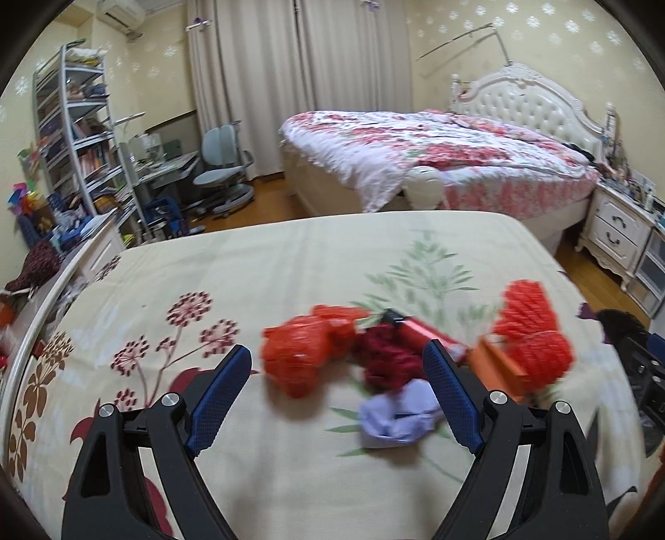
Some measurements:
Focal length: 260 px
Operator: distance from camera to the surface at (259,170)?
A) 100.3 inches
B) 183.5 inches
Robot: A)
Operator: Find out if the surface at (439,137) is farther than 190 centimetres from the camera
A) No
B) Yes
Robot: A)
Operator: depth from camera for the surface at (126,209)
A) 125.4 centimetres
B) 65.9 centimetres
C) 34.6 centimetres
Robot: A)
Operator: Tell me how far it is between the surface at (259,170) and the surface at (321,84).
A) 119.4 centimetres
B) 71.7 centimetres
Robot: A)
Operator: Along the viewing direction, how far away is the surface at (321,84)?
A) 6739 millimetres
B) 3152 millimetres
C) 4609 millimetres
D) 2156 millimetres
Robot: D)
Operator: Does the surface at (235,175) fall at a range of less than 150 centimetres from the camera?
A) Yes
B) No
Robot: B)
